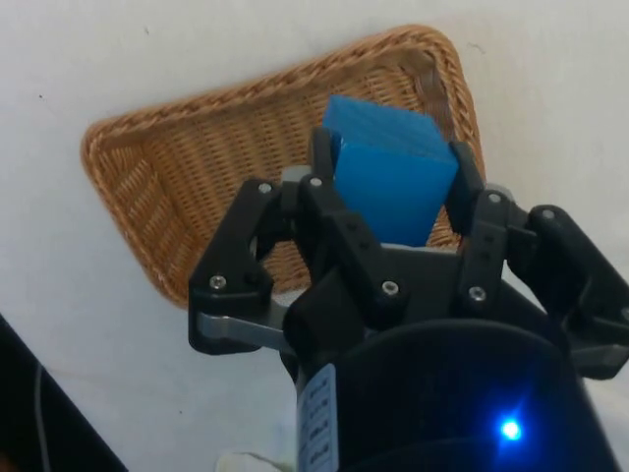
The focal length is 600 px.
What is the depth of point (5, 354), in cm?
72.1
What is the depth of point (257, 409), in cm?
72.2
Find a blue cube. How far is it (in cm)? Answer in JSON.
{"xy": [390, 169], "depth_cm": 20.1}
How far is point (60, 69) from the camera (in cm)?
49.3
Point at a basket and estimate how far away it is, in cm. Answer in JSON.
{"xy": [187, 177], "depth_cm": 52.7}
